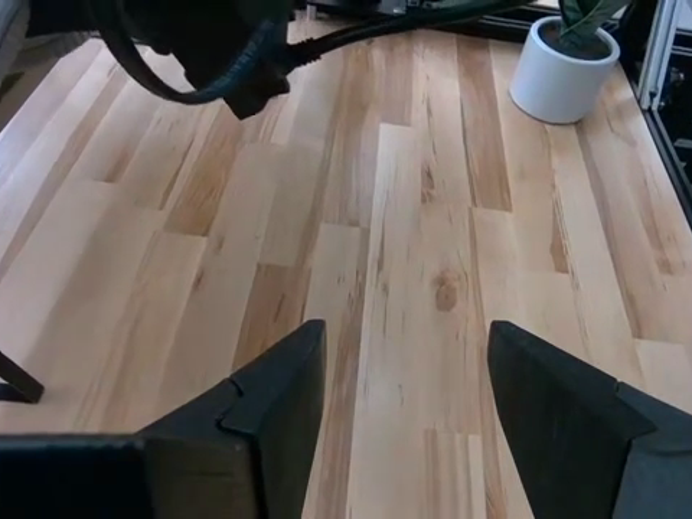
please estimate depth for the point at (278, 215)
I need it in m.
0.408 metres.
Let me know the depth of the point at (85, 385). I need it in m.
0.314 metres.
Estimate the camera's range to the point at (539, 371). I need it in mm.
79 millimetres.
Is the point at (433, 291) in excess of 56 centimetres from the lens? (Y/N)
N.
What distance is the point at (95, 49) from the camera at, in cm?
52.1 centimetres.
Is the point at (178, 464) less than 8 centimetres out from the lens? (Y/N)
Y.
